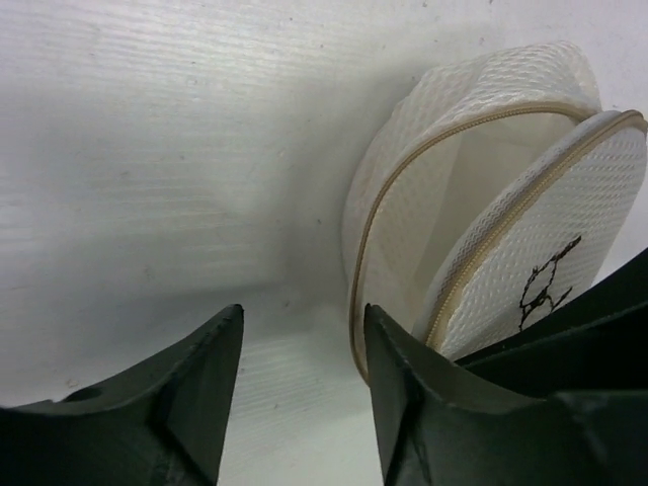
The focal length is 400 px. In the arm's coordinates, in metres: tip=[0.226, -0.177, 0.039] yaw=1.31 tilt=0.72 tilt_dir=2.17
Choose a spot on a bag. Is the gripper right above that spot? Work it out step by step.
Bag: pixel (484, 142)
Going straight down, the gripper lands at: (275, 282)
Gap right in the picture ≈ 0.106 m
Gap up in the picture ≈ 0.058 m
Picture right, in the arm's axes = (cos(yaw), sin(yaw)) = (cos(1.31), sin(1.31)) = (0.258, 0.966)
Picture up, in the arm's axes = (-sin(yaw), cos(yaw)) = (-0.966, 0.258)
Move = gap right * picture right + gap up * picture up = 0.106 * (0.258, 0.966) + 0.058 * (-0.966, 0.258) = (-0.029, 0.117) m
Goal = tip + move = (0.226, -0.177) + (-0.029, 0.117) = (0.197, -0.060) m
Distance to move = sqrt((-0.029)^2 + 0.117^2) = 0.121 m
Lined up (within 0.02 m)? 0.121 >= 0.02, so no
